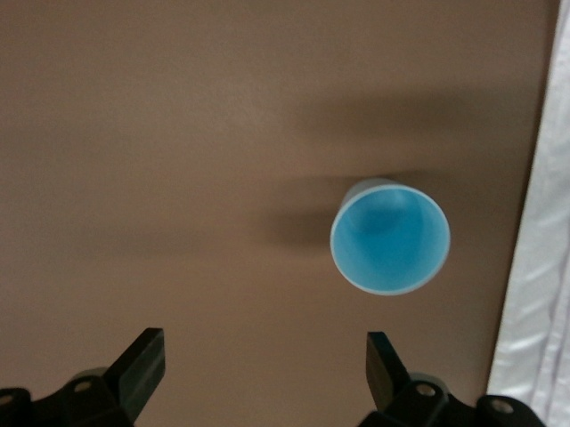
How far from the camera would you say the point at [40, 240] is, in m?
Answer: approx. 0.35 m
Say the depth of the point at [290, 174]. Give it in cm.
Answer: approx. 30 cm
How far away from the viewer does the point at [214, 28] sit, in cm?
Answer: approx. 28 cm
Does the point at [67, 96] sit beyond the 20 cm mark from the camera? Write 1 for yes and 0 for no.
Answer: 1
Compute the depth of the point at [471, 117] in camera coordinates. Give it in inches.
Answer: approx. 11 in
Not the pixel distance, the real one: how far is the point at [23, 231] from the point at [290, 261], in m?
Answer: approx. 0.28 m
